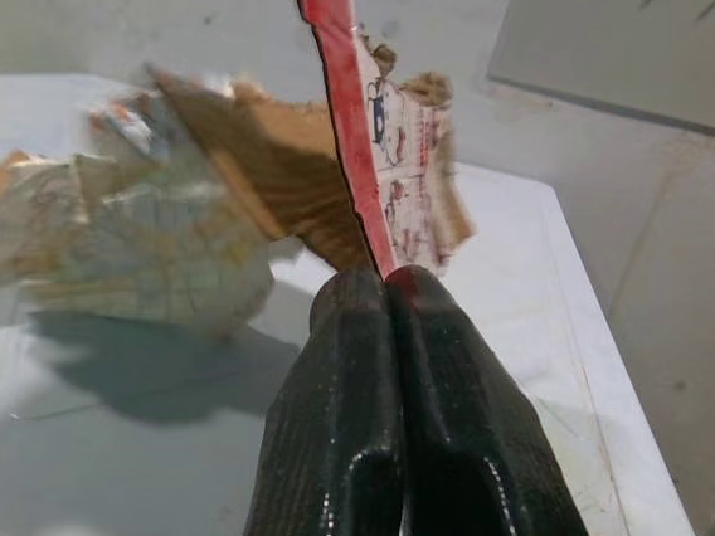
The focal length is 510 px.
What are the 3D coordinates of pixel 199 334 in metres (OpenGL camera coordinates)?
(-0.070, -0.029, -0.224)

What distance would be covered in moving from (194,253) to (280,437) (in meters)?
0.155

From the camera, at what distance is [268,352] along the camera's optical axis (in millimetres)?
226

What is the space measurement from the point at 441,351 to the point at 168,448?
0.135 meters

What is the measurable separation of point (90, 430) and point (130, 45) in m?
0.829

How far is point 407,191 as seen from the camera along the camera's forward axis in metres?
0.157

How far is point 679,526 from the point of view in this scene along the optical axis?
19.7cm

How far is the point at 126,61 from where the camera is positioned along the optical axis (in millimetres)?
832

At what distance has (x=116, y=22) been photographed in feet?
2.670

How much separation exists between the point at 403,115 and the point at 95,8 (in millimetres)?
886

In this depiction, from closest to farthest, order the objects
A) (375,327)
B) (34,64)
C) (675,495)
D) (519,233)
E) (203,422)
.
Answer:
(375,327)
(203,422)
(675,495)
(519,233)
(34,64)

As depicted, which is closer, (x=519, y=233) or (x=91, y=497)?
(x=91, y=497)

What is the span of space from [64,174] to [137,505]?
0.420 ft

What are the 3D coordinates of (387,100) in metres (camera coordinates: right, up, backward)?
(0.008, 0.044, -0.133)

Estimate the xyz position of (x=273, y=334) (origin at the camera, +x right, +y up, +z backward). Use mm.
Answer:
(-39, -31, -238)

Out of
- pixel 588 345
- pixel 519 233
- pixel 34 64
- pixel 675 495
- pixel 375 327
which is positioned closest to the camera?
pixel 375 327

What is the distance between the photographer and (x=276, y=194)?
157 mm

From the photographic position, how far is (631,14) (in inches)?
24.74

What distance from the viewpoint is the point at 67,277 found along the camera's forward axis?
21.0 cm

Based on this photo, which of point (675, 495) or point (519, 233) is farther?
point (519, 233)

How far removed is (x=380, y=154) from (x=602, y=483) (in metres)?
0.168

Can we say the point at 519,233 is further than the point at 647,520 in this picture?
Yes

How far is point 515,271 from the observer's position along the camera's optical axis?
1.298 ft
